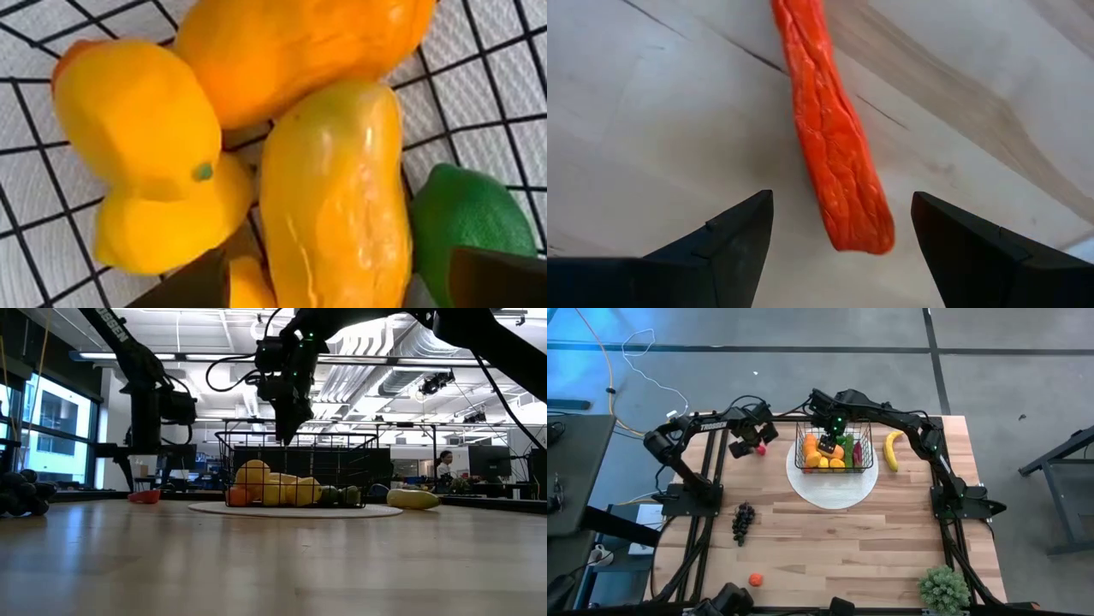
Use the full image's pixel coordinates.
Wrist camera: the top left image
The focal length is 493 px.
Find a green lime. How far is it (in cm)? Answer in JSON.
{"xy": [467, 218], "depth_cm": 19.3}
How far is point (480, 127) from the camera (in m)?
0.225
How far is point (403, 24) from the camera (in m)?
0.187
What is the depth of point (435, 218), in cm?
19.9
